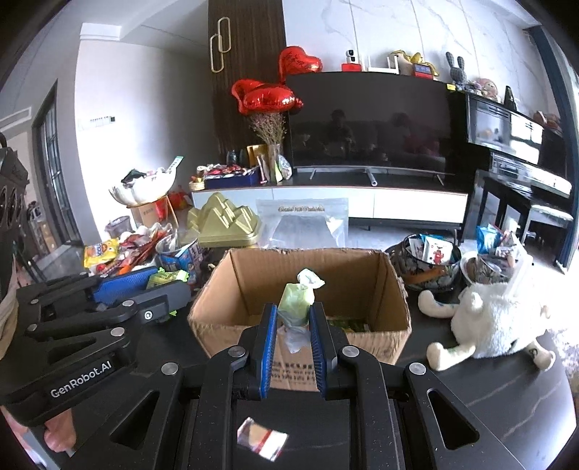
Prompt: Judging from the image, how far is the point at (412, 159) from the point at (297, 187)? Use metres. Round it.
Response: 0.87 m

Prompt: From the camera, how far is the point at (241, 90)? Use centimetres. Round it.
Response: 129 cm

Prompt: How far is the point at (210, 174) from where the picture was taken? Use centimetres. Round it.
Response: 147 cm

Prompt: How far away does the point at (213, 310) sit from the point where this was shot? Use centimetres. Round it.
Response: 28 cm

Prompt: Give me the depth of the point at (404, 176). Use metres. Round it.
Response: 1.42 m

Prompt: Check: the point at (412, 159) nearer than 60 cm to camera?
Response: no

